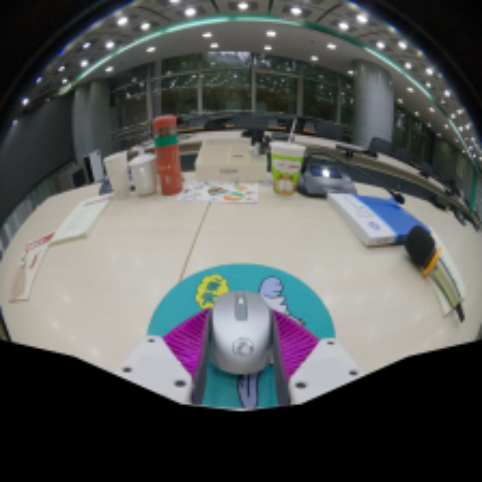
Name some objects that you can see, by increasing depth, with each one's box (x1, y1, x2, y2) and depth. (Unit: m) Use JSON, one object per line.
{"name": "teal mouse pad", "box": [148, 265, 336, 409], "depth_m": 0.239}
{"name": "blue and white box", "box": [327, 194, 430, 245], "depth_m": 0.347}
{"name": "red thermos bottle", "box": [153, 114, 183, 196], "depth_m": 0.385}
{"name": "white paper cup", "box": [271, 142, 306, 196], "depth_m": 0.401}
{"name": "white paper cup", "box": [129, 155, 157, 196], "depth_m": 0.432}
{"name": "white paper cup", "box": [103, 151, 129, 198], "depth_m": 0.433}
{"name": "black and gray device", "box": [297, 155, 357, 198], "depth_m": 0.497}
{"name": "sticker sheet", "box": [176, 181, 258, 204], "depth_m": 0.510}

